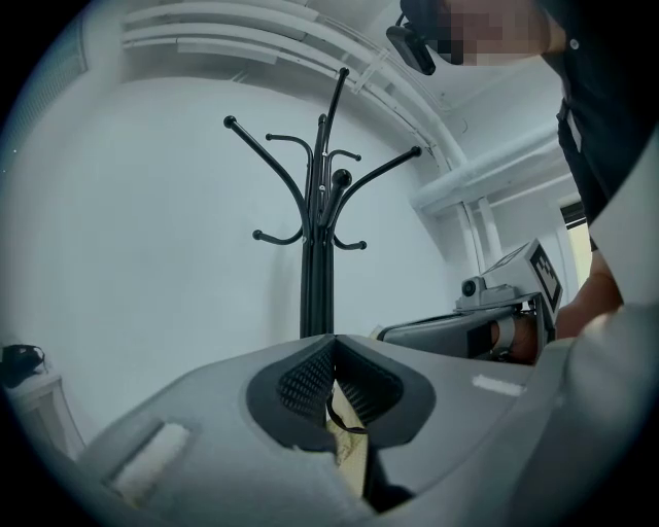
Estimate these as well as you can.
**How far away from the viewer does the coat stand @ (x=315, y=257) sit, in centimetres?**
24.9

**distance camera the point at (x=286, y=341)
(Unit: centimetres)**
55.4

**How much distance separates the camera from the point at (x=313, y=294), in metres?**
0.238

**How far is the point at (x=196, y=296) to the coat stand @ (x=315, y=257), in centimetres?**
49.4

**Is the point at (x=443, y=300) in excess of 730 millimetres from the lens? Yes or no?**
Yes

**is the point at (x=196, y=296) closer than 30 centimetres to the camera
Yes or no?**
No

